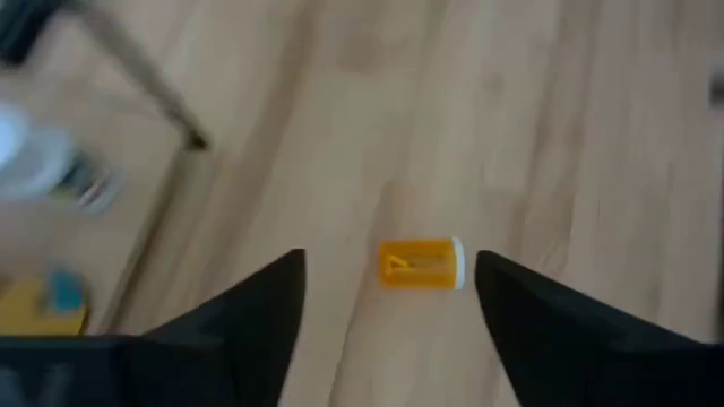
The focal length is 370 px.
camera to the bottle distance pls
approx. 30.9 centimetres
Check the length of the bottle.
approx. 7.3 centimetres
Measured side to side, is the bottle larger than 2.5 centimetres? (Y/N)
Y
